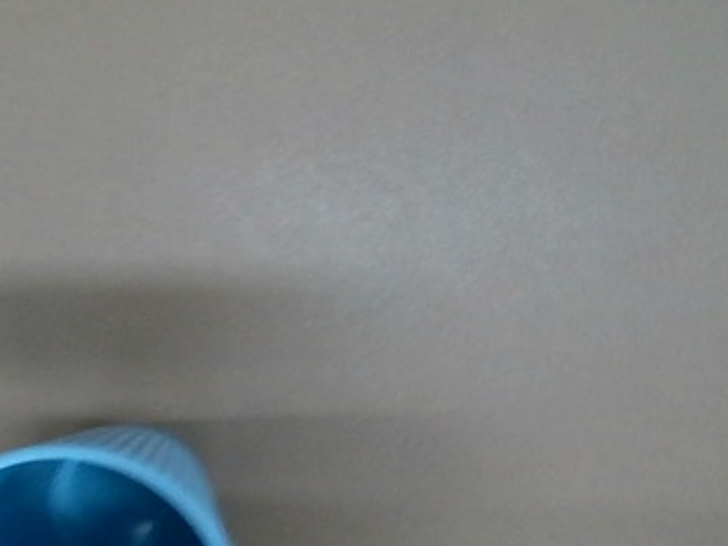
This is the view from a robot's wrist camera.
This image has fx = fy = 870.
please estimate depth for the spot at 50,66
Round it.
about 0.28m

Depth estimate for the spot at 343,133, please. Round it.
about 0.29m

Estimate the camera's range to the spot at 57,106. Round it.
about 0.28m

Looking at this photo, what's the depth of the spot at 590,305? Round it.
about 0.31m

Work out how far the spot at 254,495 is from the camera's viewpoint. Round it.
about 0.29m

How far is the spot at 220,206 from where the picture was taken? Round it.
about 0.29m

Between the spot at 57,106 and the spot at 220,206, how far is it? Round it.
about 0.06m

